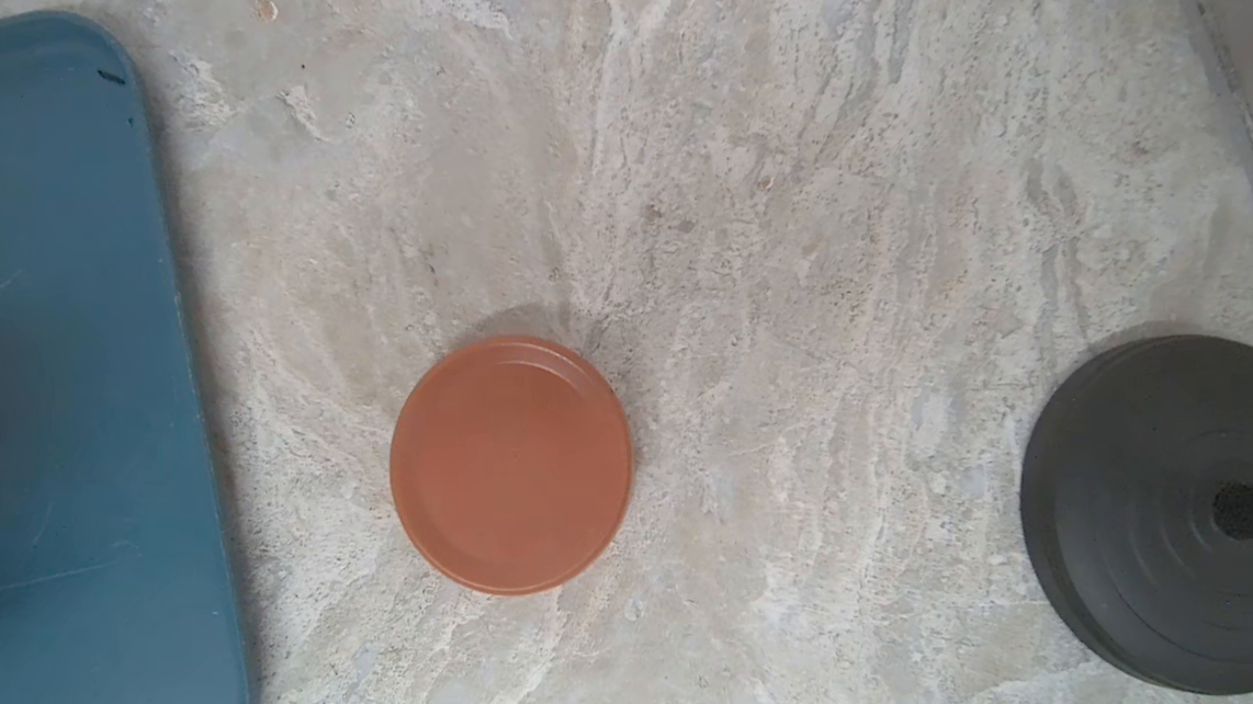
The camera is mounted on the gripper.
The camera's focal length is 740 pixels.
How wide must the gripper open to fit around the brown lid at <510, 466>? Answer: 0.082 m.
